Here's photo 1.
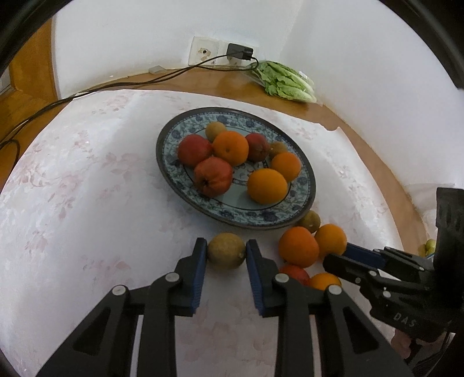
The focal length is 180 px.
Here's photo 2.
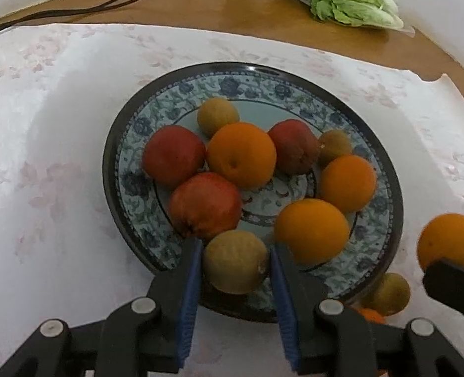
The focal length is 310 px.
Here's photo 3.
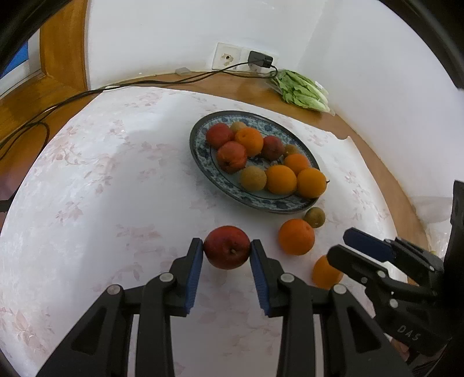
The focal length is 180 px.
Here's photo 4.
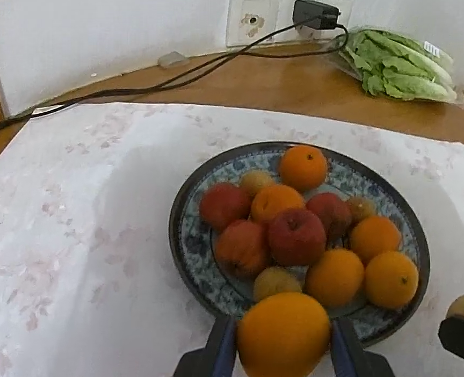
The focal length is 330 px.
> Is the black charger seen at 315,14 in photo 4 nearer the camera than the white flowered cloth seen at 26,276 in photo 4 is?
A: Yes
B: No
B
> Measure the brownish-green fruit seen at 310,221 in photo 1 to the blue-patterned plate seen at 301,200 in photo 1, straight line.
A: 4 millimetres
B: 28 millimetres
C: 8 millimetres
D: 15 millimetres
B
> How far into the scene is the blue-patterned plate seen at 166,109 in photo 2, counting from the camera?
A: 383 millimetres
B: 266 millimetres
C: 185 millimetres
C
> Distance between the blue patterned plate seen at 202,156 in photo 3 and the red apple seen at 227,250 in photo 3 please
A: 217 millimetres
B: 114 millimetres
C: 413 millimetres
B
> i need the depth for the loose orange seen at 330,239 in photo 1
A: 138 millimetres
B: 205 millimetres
A
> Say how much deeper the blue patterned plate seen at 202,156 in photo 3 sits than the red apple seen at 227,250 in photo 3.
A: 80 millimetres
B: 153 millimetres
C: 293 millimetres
A
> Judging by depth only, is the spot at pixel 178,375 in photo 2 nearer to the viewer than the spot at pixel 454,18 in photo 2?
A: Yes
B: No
A
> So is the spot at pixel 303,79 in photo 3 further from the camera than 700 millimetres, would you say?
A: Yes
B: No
B
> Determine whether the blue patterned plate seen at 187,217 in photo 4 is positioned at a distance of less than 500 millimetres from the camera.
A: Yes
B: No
A
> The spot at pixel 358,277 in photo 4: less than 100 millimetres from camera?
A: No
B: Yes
A
